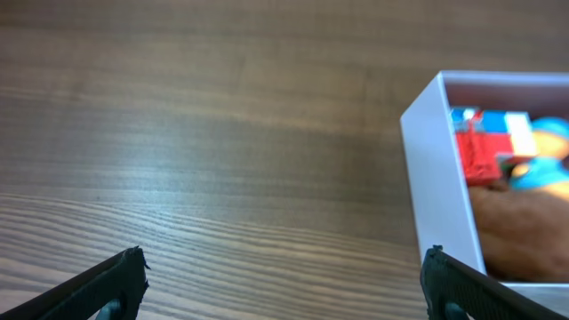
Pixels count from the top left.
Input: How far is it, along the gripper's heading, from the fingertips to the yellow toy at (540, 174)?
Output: About 193 mm.
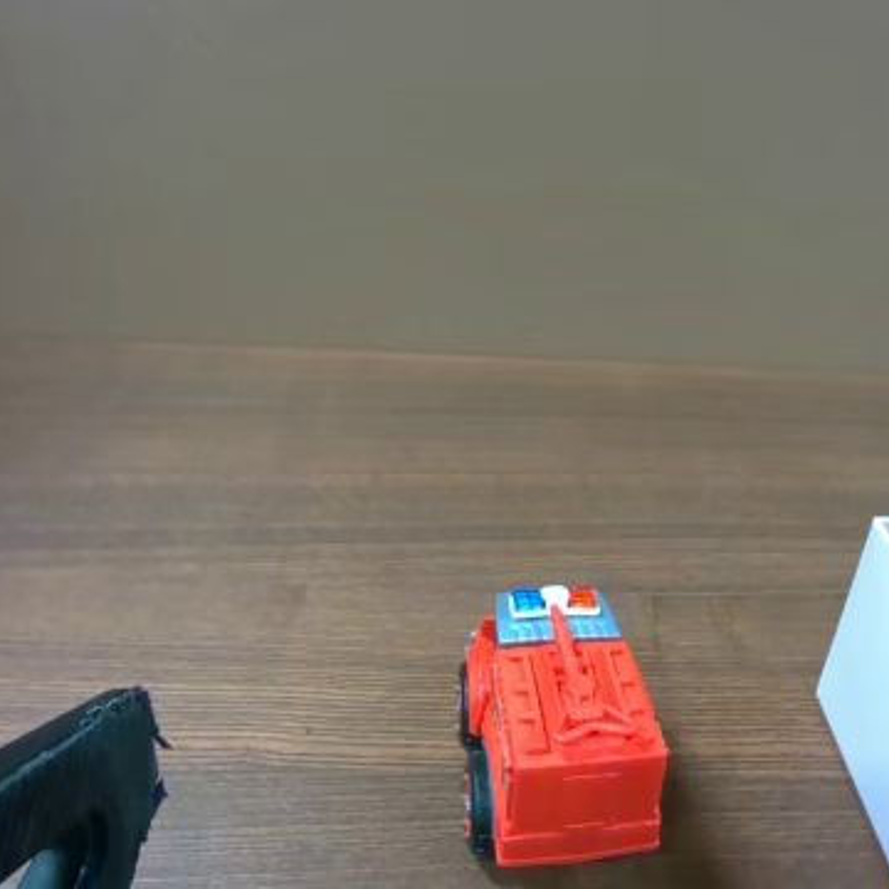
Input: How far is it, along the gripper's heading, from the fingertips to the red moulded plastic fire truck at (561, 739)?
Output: About 98 mm.
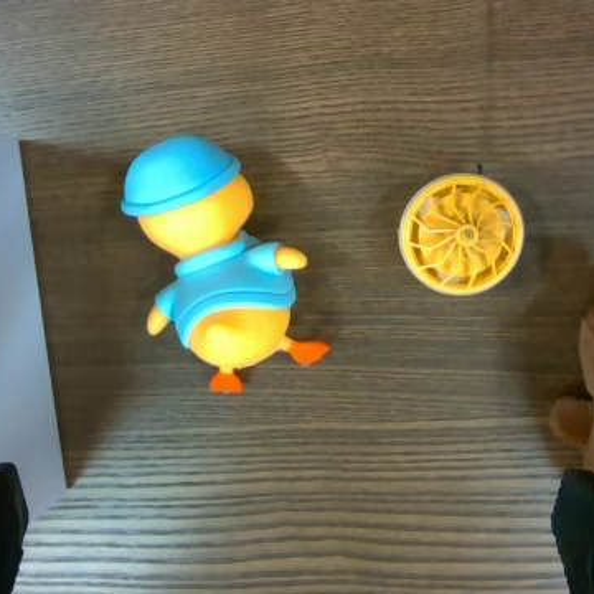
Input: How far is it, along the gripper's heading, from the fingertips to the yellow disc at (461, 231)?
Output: About 140 mm.
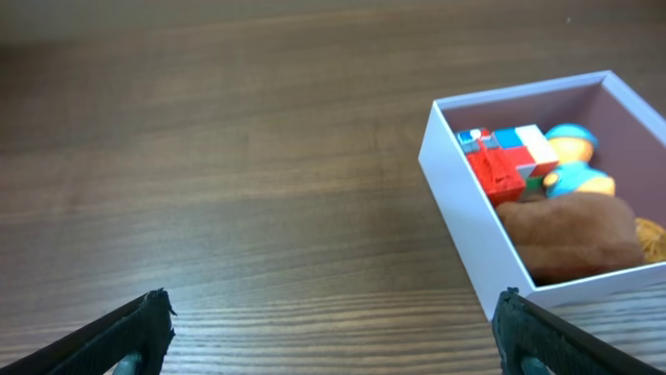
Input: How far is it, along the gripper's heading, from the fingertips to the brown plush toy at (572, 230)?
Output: About 147 mm.
